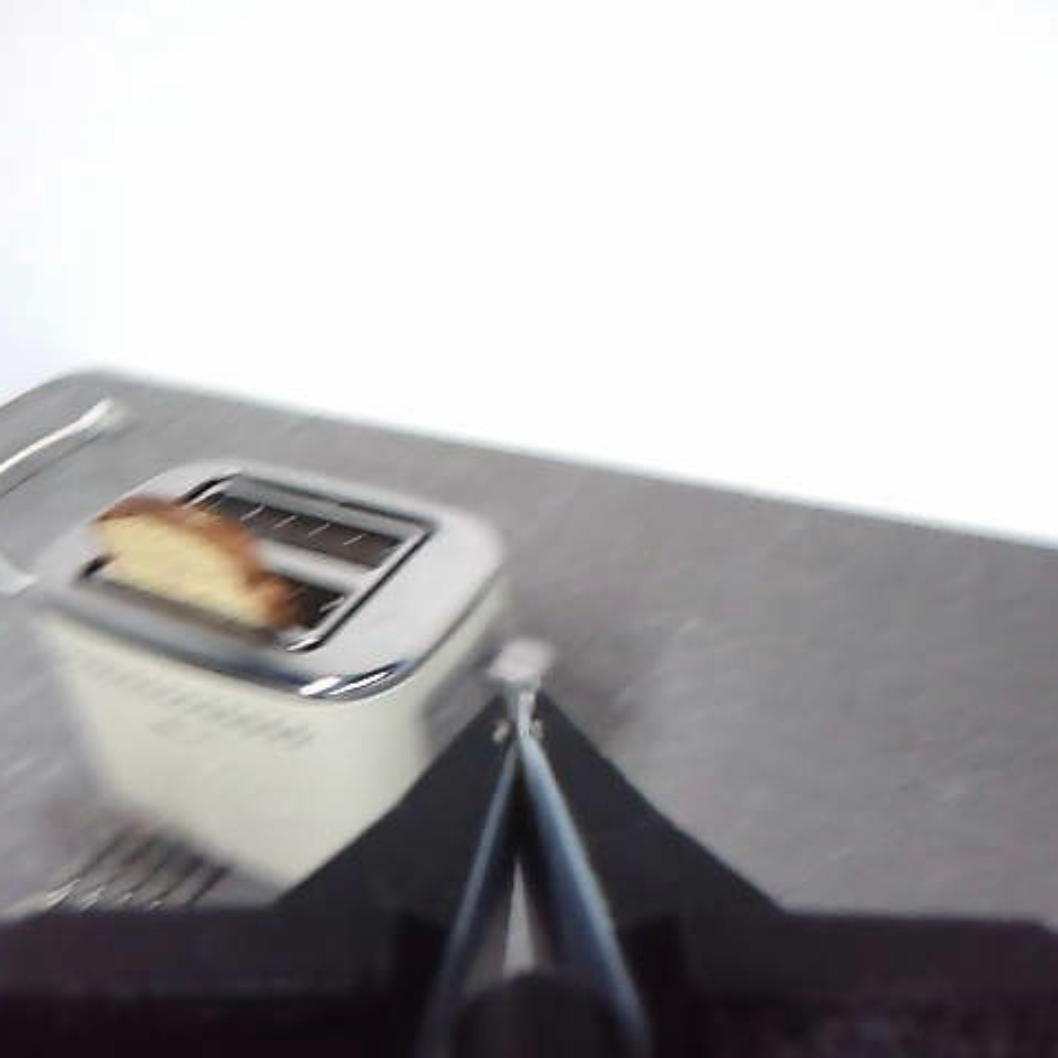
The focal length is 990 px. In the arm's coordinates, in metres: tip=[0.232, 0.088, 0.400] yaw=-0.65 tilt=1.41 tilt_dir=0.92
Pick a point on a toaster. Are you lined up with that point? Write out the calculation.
Toaster: pixel (254, 743)
Going straight down, the gripper lands: below the picture
Gap right in the picture: about -0.132 m
Gap up in the picture: about 0.275 m
Picture right, in the arm's axes = (cos(yaw), sin(yaw)) = (cos(-0.65), sin(-0.65)) = (0.796, -0.605)
Picture up, in the arm's axes = (-sin(yaw), cos(yaw)) = (0.605, 0.796)
Move = gap right * picture right + gap up * picture up = -0.132 * (0.796, -0.605) + 0.275 * (0.605, 0.796) = (0.061, 0.299) m
New position = tip + move = (0.232, 0.088) + (0.061, 0.299) = (0.293, 0.387) m
Length of the move = sqrt(0.061^2 + 0.299^2) = 0.305 m
Lined up (within 0.02 m)? 0.305 >= 0.02, so no
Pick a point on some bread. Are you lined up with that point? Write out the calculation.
Bread: pixel (181, 552)
Going straight down, the gripper lands: below the picture
Gap right in the picture: about -0.168 m
Gap up in the picture: about 0.323 m
Picture right, in the arm's axes = (cos(yaw), sin(yaw)) = (cos(-0.65), sin(-0.65)) = (0.796, -0.605)
Picture up, in the arm's axes = (-sin(yaw), cos(yaw)) = (0.605, 0.796)
Move = gap right * picture right + gap up * picture up = -0.168 * (0.796, -0.605) + 0.323 * (0.605, 0.796) = (0.062, 0.359) m
New position = tip + move = (0.232, 0.088) + (0.062, 0.359) = (0.294, 0.447) m
Length of the move = sqrt(0.062^2 + 0.359^2) = 0.364 m
Lined up (within 0.02 m)? 0.364 >= 0.02, so no
